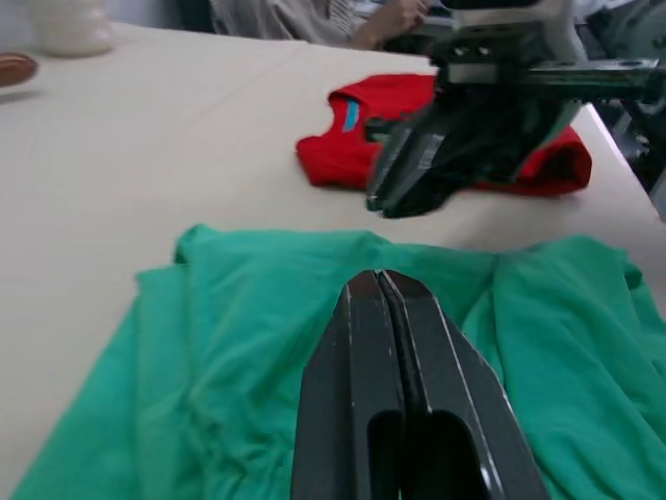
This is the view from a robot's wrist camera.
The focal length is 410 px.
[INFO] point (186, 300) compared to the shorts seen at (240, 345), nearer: the shorts seen at (240, 345)
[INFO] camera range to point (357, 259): 22.1 centimetres
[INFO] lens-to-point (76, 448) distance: 15.4 centimetres
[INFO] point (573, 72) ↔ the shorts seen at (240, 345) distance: 17.6 centimetres
